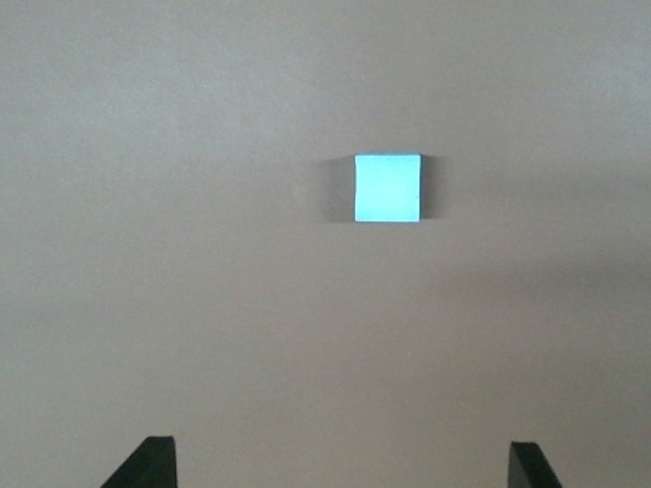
Estimate the left/right move needed to align the gripper with the blue block. Measure in meters.
0.016 m right

What forward advance puts the fingertips level with the blue block in meters?
0.387 m

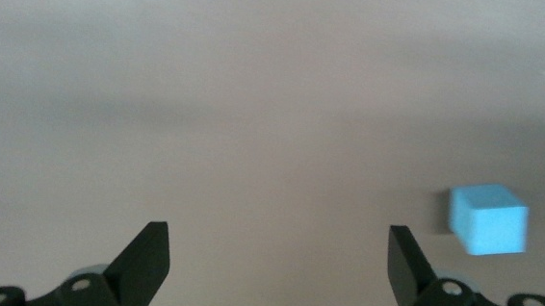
Estimate the left/right move needed to align the gripper with the blue block. Measure in meters.
0.218 m right

What forward advance puts the fingertips level with the blue block in meters?
0.244 m

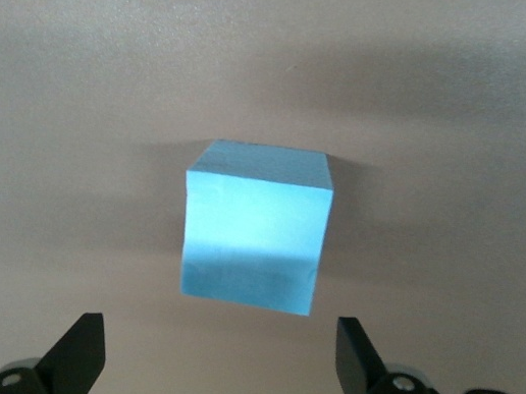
Estimate the left/right move needed to align the gripper with the blue block. Measure in meters.
0.016 m right

